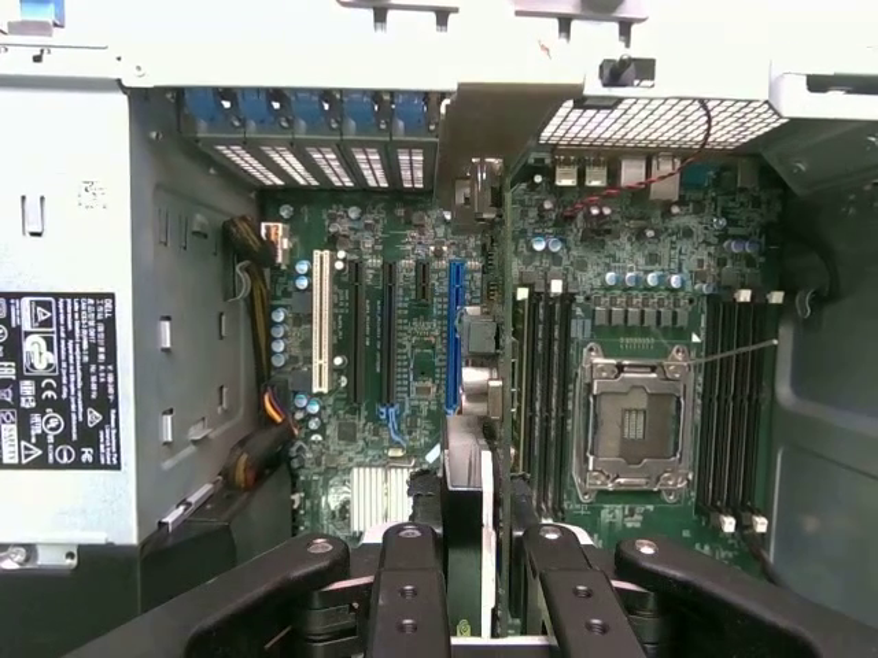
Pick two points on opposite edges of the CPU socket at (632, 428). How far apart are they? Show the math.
True size: about 8.3 cm
Opposite edges: (631, 490), (635, 361)
Size in pixels = sqrt((635 - 631)^2 + (490 - 361)^2) = 129 px
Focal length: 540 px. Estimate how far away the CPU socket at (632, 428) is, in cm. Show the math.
Depth = focal length * true size / size in pixels = 540 * 8.3 / 129 = 34.7 cm
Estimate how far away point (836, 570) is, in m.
0.295
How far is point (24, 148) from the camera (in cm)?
18.7
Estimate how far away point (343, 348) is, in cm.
33.6
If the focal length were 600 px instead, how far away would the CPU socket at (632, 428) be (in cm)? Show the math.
Depth = focal length * true size / size in pixels = 600 * 8.3 / 129 = 38.6 cm
